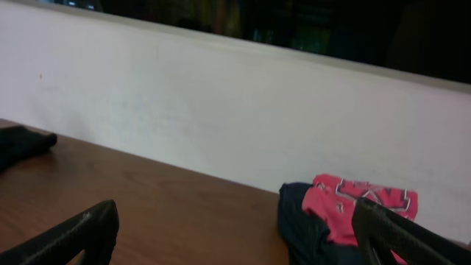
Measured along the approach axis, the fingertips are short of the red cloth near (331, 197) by 274 millimetres.
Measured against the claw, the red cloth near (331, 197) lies right.
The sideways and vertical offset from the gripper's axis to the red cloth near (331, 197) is 177 millimetres right and 218 millimetres down.
